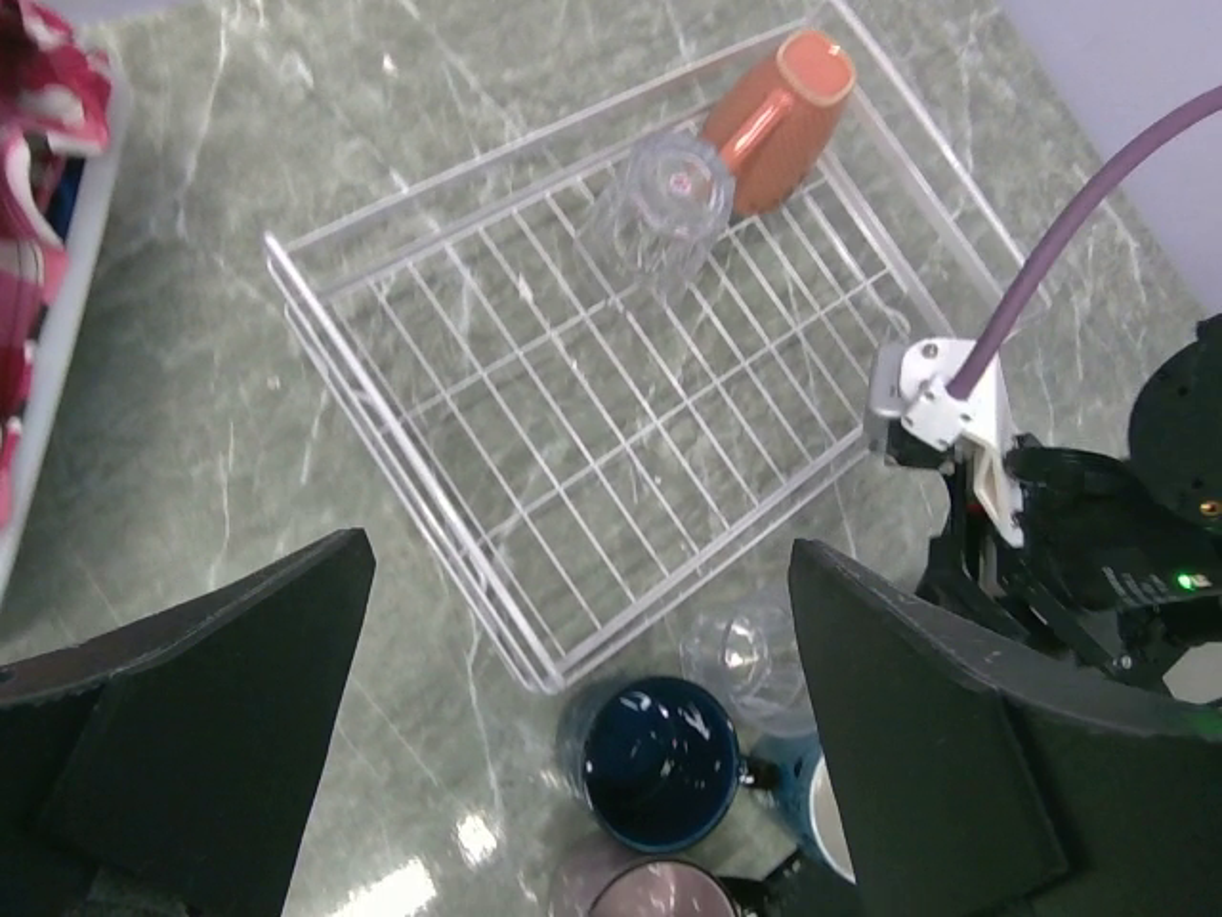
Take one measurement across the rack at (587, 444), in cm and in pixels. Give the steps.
Real size ≈ 33.2 cm
Edge pixels: (548, 128), (795, 507)
Size in pixels = √((795 - 548)² + (507 - 128)²) = 452 px
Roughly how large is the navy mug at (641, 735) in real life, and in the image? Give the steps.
Real size ≈ 9.4 cm
Edge pixels: (603, 683), (711, 829)
Size in pixels = √((711 - 603)² + (829 - 683)²) = 182 px
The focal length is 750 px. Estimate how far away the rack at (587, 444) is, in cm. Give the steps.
Distance from the camera = focal length · real size / size in pixels = 750 · 33.2 / 452 = 55.1 cm
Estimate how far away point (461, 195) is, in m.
0.531
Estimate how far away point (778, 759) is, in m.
0.431
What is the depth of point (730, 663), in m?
0.505
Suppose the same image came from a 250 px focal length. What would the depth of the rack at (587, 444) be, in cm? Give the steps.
Distance from the camera = focal length · real size / size in pixels = 250 · 33.2 / 452 = 18.4 cm
